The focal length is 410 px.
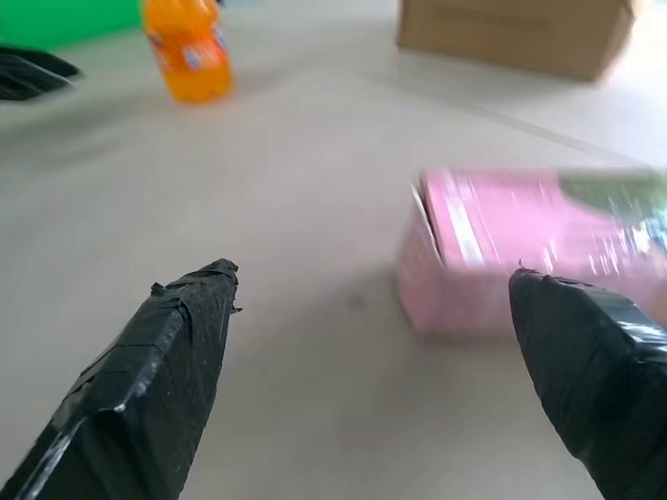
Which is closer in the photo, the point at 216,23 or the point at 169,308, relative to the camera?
the point at 169,308

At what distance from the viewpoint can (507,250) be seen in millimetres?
137

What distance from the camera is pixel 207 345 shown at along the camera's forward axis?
81 mm

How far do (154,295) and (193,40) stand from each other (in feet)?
1.046

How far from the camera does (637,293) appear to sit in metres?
0.139

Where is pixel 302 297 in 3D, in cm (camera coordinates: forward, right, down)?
(18.7, -1.1, 2.1)

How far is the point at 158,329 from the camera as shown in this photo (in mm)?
66

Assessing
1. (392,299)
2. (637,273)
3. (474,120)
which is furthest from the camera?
(474,120)

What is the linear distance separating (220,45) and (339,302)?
0.907 feet

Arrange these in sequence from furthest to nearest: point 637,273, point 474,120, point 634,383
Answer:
point 474,120 > point 637,273 > point 634,383

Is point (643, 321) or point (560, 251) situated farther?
point (560, 251)

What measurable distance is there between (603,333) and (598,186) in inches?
4.46

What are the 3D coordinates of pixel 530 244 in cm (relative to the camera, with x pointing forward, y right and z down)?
(13.8, 6.8, -0.2)

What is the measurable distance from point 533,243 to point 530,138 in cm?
17.0

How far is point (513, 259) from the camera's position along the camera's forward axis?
5.26 inches

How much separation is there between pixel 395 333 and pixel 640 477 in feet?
0.363

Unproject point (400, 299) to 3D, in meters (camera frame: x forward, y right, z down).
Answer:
(0.182, 0.032, 0.022)

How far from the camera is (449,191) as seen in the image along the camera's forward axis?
15.9 cm

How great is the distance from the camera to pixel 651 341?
0.062 metres

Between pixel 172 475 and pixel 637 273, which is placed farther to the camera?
pixel 637 273

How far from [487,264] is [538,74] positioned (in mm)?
303

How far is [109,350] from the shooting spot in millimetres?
65

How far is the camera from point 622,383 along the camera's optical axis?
0.204ft
